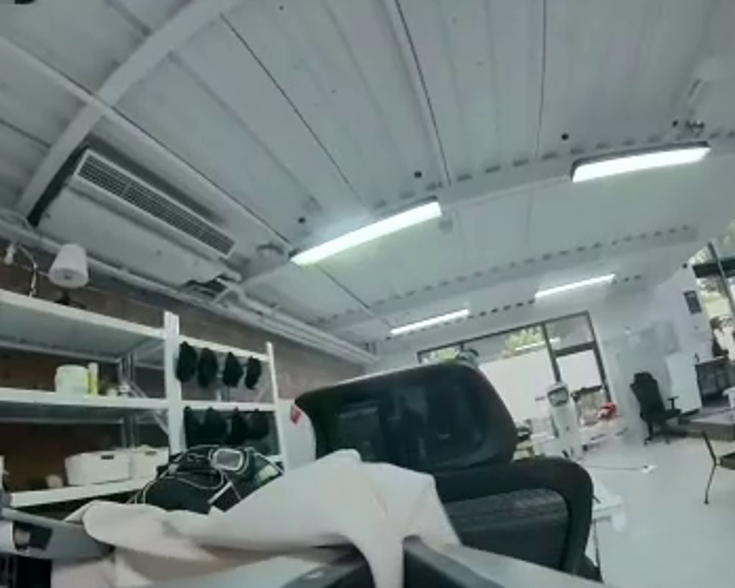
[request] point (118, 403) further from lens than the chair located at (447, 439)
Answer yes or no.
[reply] yes
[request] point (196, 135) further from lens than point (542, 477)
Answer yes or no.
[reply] yes
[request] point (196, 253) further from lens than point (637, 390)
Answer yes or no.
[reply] no
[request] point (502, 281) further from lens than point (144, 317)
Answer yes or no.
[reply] yes
